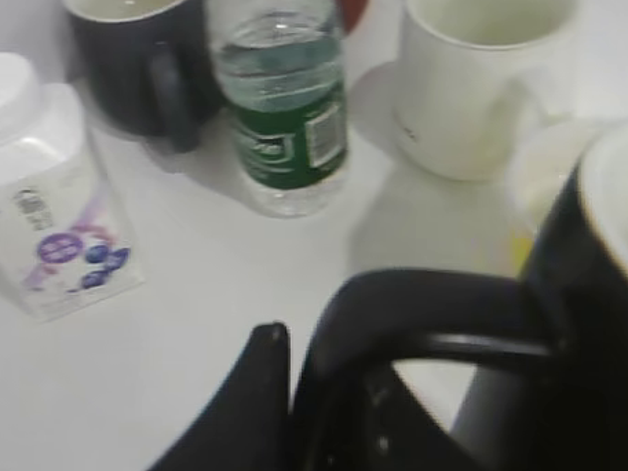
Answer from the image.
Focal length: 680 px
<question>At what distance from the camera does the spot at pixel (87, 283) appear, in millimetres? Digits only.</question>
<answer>317</answer>
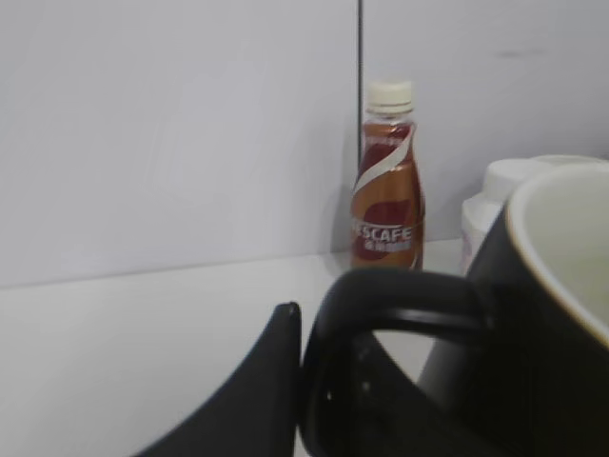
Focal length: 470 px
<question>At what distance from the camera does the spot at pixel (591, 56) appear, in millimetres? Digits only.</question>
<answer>403</answer>
